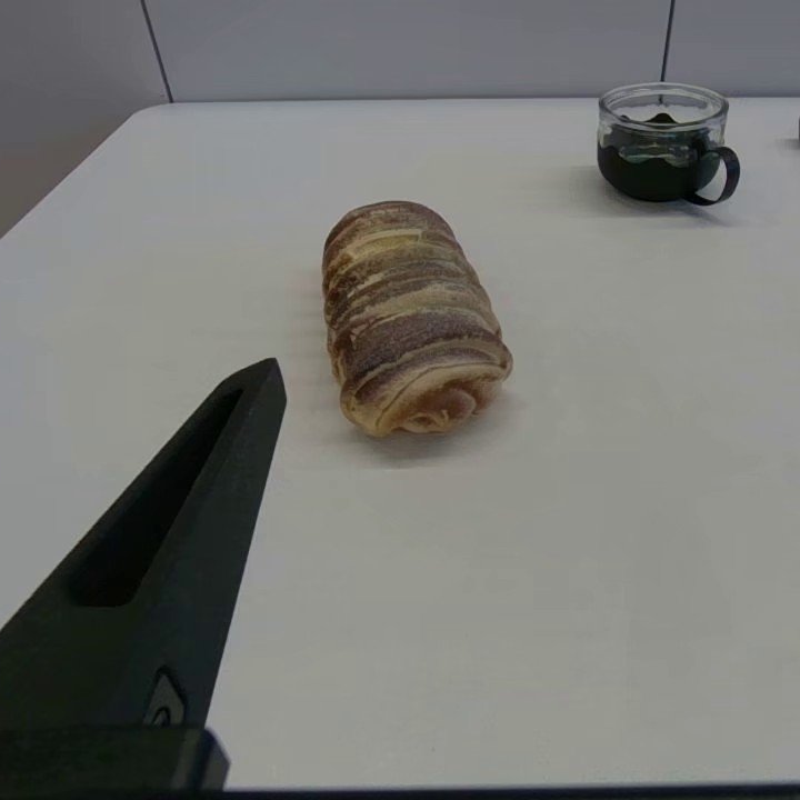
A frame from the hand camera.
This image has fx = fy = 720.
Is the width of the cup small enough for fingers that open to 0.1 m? yes
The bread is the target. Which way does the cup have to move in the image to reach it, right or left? left
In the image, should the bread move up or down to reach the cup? up
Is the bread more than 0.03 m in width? yes
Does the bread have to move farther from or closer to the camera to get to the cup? farther
